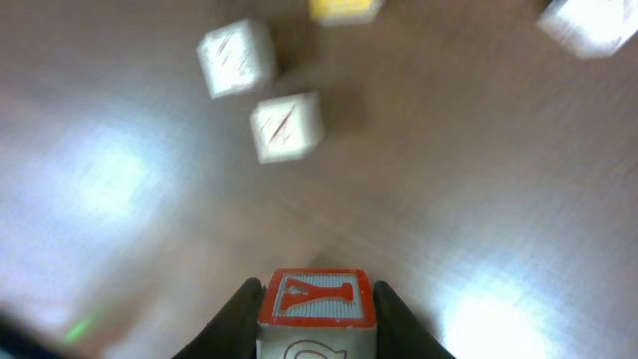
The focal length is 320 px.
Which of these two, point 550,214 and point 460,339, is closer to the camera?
point 550,214

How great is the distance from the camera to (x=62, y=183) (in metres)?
0.295

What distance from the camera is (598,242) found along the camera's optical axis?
19.0 cm

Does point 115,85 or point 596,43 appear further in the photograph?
point 115,85

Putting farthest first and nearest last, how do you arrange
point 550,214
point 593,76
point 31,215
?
point 31,215
point 550,214
point 593,76

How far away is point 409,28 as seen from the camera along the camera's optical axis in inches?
7.18

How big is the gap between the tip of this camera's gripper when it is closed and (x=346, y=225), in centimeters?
13.7

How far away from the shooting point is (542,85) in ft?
0.569

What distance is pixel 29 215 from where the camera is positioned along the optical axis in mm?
322

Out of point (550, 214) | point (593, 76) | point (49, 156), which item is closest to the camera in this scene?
point (593, 76)

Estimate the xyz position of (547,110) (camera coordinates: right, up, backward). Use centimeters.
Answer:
(12.8, 3.8, -17.6)

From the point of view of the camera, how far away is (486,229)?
0.673 feet

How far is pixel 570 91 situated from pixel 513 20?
1.91 inches

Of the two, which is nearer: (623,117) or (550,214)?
(623,117)

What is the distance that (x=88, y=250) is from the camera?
0.315 m

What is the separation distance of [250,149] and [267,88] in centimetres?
4.5

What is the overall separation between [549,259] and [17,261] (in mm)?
499

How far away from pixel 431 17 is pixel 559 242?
15.5 centimetres

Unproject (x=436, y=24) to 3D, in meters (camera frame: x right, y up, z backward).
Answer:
(0.067, 0.085, -0.178)

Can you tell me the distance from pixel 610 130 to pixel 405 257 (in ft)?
0.448

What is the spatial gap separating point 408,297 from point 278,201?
0.118 meters

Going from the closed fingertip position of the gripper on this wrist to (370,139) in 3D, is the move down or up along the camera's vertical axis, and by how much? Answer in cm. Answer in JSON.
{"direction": "up", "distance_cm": 6.0}

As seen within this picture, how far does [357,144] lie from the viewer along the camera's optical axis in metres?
0.211

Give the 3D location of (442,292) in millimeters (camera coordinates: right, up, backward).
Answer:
(89, -80, -227)

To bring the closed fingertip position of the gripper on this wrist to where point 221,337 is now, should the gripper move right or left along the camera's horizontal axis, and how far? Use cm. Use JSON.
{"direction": "left", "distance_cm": 1.8}

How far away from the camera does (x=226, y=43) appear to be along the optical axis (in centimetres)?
18.1

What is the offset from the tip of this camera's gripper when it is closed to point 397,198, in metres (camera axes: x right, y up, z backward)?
(0.054, 0.021, -0.120)
